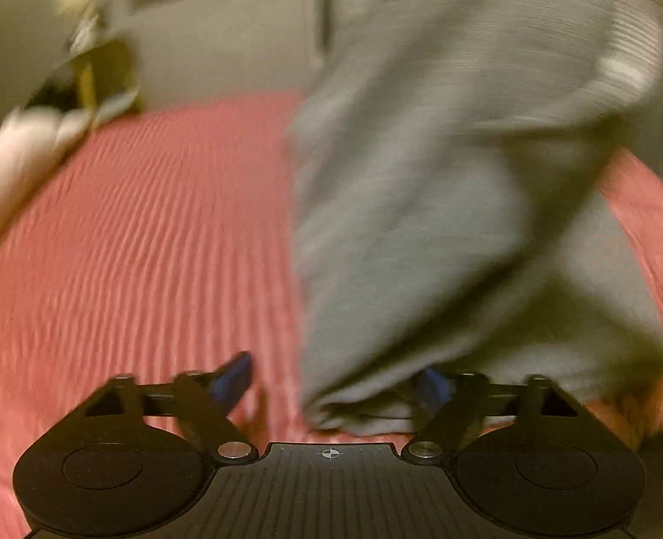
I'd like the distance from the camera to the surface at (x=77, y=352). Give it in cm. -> 18.5 cm
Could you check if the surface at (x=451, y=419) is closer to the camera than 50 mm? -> no
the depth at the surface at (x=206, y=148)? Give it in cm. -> 37.2 cm
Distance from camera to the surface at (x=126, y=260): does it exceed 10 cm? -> yes
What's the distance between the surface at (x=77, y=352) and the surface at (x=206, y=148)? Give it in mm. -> 288 mm
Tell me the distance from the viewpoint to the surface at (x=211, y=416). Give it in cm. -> 7.3 cm
